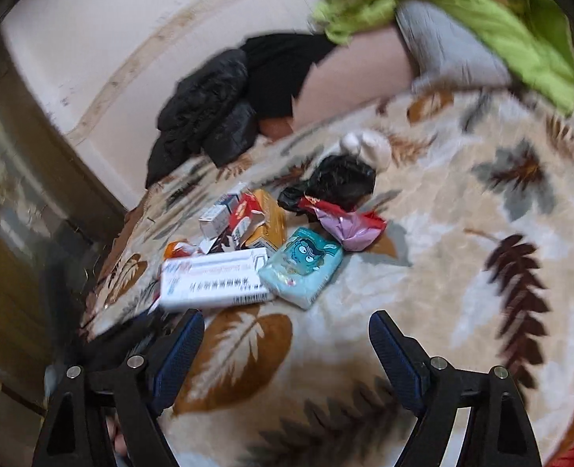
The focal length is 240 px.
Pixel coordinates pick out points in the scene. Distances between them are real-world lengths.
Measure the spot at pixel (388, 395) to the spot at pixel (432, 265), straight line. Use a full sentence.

The segment joining the spot at pixel (388, 395) and the spot at pixel (432, 265) has a length of 4.6 in.

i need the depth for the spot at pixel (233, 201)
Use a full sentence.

From the lens, the spot at pixel (233, 201) is about 15.0 in away.

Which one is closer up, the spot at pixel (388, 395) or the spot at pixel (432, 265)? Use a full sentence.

When the spot at pixel (388, 395) and the spot at pixel (432, 265) are compared by distance to the camera, the closer is the spot at pixel (388, 395).

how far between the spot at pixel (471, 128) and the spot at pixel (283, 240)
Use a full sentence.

In the real scene, the spot at pixel (471, 128) and the spot at pixel (283, 240) are separated by 13.7 in, point to point.

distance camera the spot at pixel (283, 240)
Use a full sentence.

The range from the camera to the spot at pixel (283, 240) is 11.4 in.

